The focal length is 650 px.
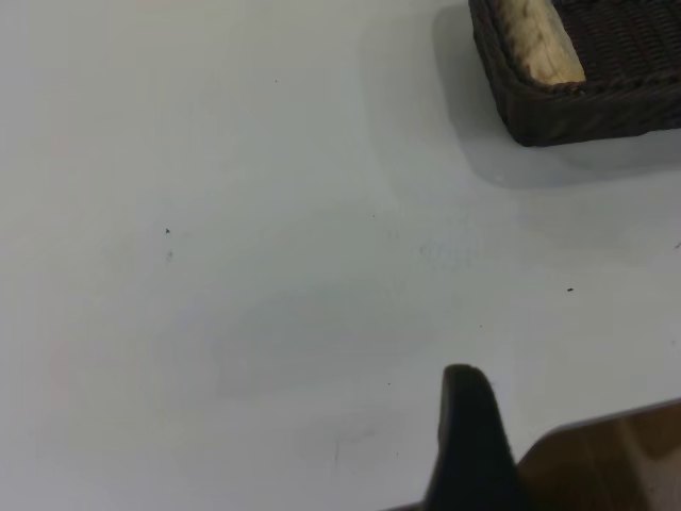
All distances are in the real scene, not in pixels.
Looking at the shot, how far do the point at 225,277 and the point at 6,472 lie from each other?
0.19m

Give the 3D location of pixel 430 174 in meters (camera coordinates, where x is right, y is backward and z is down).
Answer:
(0.065, -0.512, -0.070)

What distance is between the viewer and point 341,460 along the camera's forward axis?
0.42 meters

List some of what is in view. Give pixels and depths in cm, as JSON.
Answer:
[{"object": "bread", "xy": [544, 42], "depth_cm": 45.5}, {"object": "basket", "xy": [596, 106], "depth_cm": 43.1}]

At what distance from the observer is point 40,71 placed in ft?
1.89

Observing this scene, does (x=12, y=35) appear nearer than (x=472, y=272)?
No

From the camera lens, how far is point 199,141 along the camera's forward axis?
536 millimetres

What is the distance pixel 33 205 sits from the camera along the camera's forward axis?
1.686 feet

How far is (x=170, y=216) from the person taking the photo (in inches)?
19.86

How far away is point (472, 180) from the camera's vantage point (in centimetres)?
50.8

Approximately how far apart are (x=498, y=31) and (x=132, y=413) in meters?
0.36

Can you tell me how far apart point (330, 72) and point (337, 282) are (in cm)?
19.9

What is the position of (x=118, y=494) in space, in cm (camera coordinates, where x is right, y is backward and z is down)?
(-14.4, -41.5, 14.6)

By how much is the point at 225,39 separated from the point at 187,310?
26.0cm

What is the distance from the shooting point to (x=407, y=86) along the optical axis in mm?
552

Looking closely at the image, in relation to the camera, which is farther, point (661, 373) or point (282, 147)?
point (282, 147)

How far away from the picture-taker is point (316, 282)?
475 millimetres

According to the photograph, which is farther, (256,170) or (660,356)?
(256,170)
